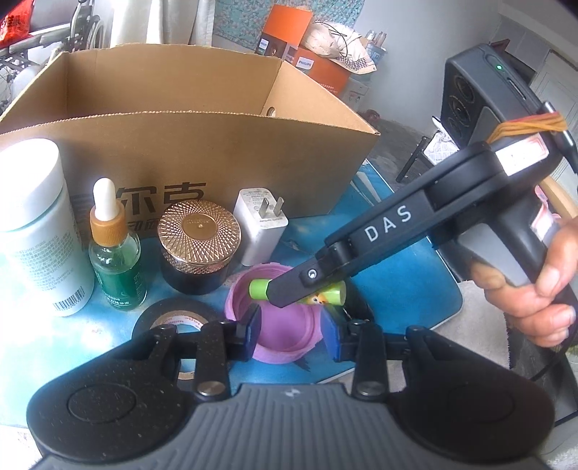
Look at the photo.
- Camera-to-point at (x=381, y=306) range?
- about 25.7 centimetres
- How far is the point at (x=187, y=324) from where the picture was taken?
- about 17.2 centimetres
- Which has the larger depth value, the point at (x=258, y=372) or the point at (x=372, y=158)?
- the point at (x=372, y=158)
